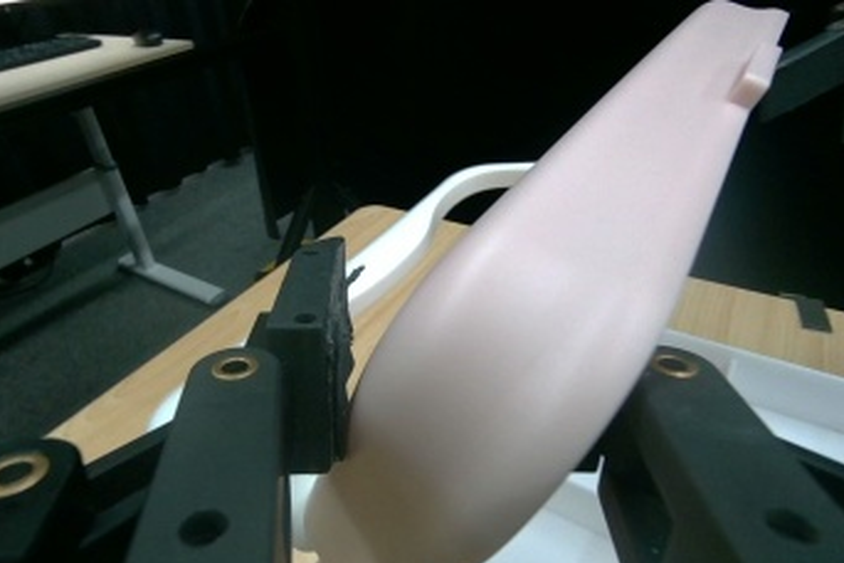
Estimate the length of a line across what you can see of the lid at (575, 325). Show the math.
Actual size ~ 3.1 cm
Endpoints: (462, 240), (640, 374)
Size in pixels = sqrt((640 - 462)**2 + (374 - 240)**2) = 223 px
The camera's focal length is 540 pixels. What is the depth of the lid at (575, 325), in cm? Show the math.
Depth = focal length * actual size / size in pixels = 540 * 3.1 / 223 = 7.5 cm
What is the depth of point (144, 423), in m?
0.425
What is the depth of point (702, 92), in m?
0.112
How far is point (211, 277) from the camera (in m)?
1.779
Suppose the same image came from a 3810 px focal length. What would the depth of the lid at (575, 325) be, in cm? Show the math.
Depth = focal length * actual size / size in pixels = 3810 * 3.1 / 223 = 53.0 cm
